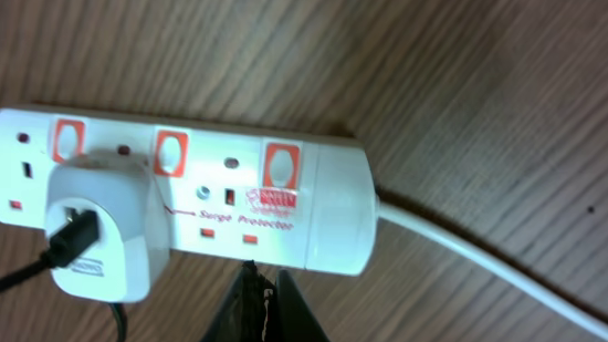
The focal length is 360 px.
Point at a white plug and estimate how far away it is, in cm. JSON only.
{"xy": [103, 184], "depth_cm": 15.2}
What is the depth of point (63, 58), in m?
0.191
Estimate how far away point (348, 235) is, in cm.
17.1
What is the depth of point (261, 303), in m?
0.074
